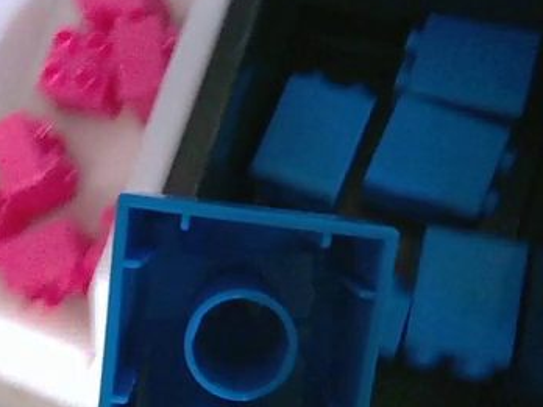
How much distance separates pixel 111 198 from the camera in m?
0.26

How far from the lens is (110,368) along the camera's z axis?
0.07m

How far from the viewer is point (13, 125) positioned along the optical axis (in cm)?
23.4

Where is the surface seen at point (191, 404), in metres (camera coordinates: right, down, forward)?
(-0.011, 0.028, 0.082)

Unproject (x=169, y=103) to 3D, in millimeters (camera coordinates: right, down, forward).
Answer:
(-30, -29, 180)

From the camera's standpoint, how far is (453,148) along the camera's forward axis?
8.44 inches

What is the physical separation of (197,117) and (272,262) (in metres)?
0.10

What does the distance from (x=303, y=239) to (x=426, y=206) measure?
5.50 inches

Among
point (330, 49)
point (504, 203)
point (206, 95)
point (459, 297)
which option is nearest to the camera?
point (206, 95)

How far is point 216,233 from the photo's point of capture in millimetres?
81

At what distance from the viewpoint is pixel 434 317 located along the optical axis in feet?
0.65

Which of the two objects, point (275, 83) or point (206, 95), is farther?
point (275, 83)

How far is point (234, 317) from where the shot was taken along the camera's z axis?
87mm

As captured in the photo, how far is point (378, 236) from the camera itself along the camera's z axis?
0.07 m

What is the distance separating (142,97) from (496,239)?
0.14 m

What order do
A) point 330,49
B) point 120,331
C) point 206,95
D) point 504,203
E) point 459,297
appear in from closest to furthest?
point 120,331 < point 206,95 < point 459,297 < point 504,203 < point 330,49

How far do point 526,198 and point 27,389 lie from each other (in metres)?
0.20

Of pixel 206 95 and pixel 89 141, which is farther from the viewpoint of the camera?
pixel 89 141

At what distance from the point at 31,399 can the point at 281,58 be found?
16.6 cm

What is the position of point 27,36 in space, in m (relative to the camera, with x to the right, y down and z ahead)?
(-0.110, -0.075, 0.269)

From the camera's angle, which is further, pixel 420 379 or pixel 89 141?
pixel 89 141

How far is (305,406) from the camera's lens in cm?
8.6
